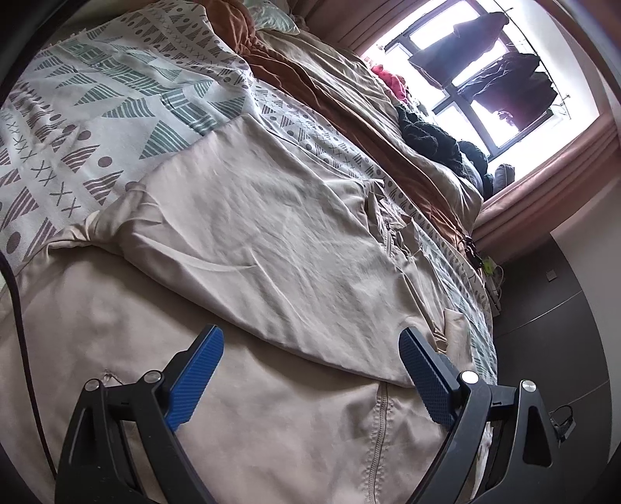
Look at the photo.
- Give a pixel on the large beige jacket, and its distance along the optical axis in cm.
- x=252, y=240, 21 centimetres
